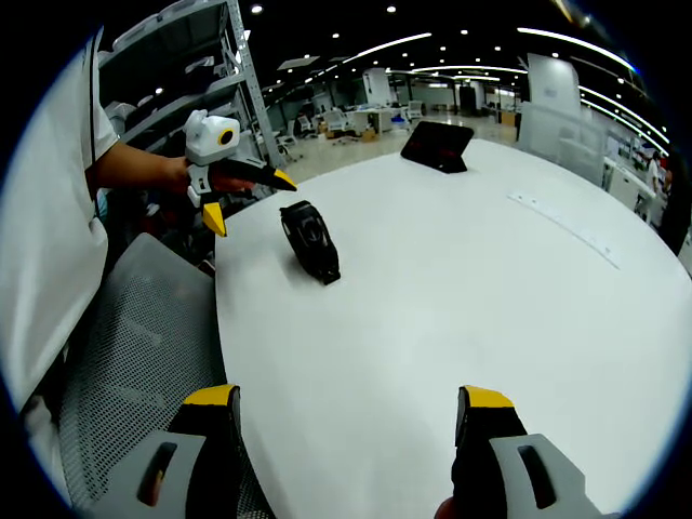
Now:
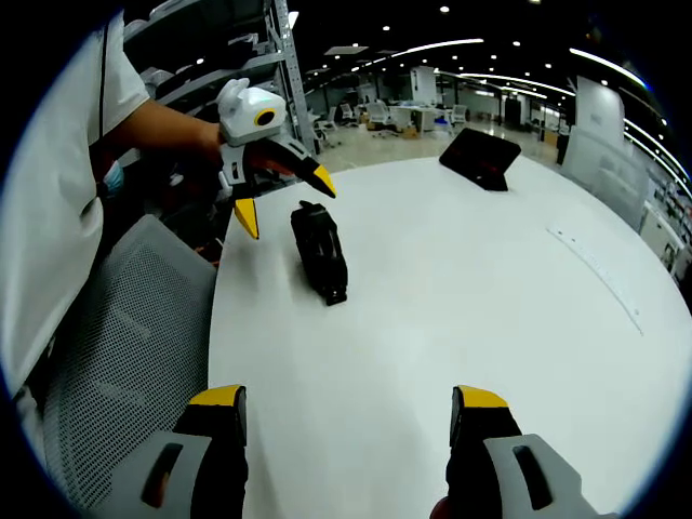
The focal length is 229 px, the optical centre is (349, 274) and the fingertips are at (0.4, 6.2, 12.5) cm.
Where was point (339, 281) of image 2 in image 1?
[331, 262]
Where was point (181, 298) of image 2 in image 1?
[185, 307]
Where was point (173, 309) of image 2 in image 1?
[179, 317]
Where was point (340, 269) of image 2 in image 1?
[331, 253]
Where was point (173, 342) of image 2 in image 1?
[184, 346]
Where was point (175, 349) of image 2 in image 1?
[187, 353]
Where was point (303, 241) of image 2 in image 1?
[295, 230]
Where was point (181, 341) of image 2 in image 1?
[191, 345]
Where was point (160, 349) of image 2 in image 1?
[173, 354]
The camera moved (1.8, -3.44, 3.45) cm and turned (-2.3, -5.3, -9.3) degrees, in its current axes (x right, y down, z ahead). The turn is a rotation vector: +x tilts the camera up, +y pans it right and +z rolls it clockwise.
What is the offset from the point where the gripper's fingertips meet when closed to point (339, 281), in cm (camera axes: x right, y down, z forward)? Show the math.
Same point in image 1: (331, 262)
Lens distortion: small
With the camera's turn undone = (331, 262) rotated by (2.3, 5.3, 9.3) degrees = (355, 252)
Parallax in y = 252 - 281 = -29 px
Pixels from centre = 252 - 274 = -22 px
Depth = (focal length * move down - pixels from centre * move ahead) / parallax = (229 * (-3.44) - (-22) * 3.45) / (-29) = (-787.76 - (-75.9)) / (-29) = -711.86 / (-29) = 24.5 cm
Right of the camera = (x - centre x) * depth / focal length = (339 - 349) * 24.5 / 229 = -1.1 cm
Down from the camera = (y - centre y) * depth / focal length = (281 - 274) * 24.5 / 229 = 0.7 cm
Offset = (right, down, depth) - fingertips = (-1.1, 0.7, 24.5) - (0.4, 6.2, 12.5) = (-1.5, -5.5, 12.0) cm
Between the fingers? no
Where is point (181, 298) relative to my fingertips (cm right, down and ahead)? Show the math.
Same point in image 1: (185, 307)
Lens distortion: too large to triangulate
Depth by eye ~ 25.2 cm
Right of the camera ~ -23.1 cm
Down from the camera ~ 3.4 cm
Offset = (right, down, depth) - fingertips = (-23.1, 3.4, 25.2) - (0.4, 6.2, 12.5) = (-23.5, -2.8, 12.7) cm
Between the fingers? no
